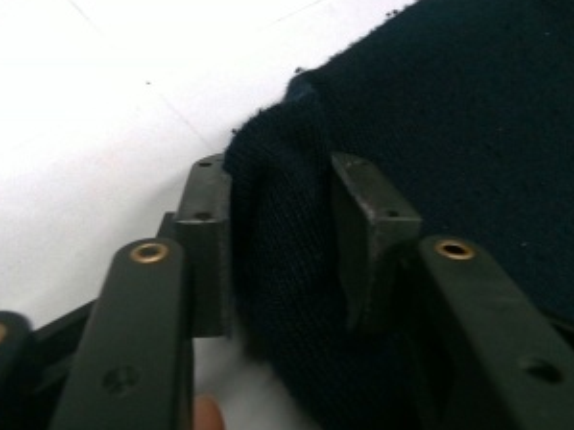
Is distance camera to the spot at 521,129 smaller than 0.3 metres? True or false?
true

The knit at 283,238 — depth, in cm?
9.6 centimetres

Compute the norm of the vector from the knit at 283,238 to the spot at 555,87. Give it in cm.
14.2 centimetres

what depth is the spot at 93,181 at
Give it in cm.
10.9 centimetres

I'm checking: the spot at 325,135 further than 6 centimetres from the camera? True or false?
true

